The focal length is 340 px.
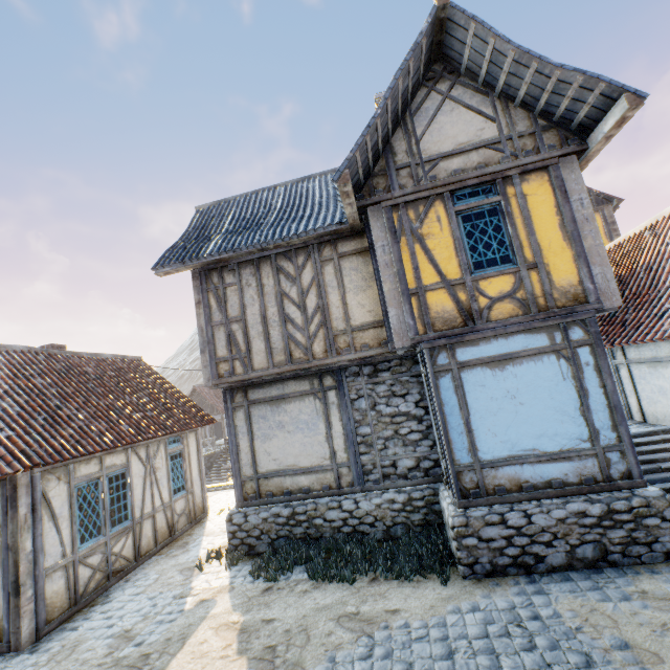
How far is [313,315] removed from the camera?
7793mm

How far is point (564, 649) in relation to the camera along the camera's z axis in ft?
12.9

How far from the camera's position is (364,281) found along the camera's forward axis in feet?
25.3

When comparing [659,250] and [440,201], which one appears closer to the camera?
[440,201]

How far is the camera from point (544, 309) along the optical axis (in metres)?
6.16

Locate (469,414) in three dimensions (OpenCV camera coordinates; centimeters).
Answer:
(244, 143, 608)

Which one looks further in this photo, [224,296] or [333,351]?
[224,296]

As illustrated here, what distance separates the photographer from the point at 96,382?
10.2 metres

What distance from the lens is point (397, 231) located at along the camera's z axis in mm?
6820

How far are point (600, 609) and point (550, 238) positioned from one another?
19.0ft

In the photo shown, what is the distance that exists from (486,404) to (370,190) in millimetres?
4821

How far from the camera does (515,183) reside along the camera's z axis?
6480mm

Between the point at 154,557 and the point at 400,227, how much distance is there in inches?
397

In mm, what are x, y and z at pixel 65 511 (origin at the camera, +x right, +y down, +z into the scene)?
(-5473, 3581, 6801)

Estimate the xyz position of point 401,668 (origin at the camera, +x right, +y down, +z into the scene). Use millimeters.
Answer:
(805, 4040, 4059)

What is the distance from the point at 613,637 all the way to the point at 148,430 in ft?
33.7

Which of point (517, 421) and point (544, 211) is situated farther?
point (544, 211)

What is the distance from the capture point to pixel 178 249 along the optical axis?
8625 mm

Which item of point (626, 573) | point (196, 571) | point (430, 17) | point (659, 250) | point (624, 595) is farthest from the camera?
point (659, 250)

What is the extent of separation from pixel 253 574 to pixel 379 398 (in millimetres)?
4442

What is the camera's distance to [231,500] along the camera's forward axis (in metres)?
12.5

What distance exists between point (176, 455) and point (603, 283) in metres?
11.6

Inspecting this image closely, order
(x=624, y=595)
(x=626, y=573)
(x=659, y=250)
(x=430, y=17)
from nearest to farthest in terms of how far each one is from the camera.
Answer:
(x=624, y=595) < (x=626, y=573) < (x=430, y=17) < (x=659, y=250)
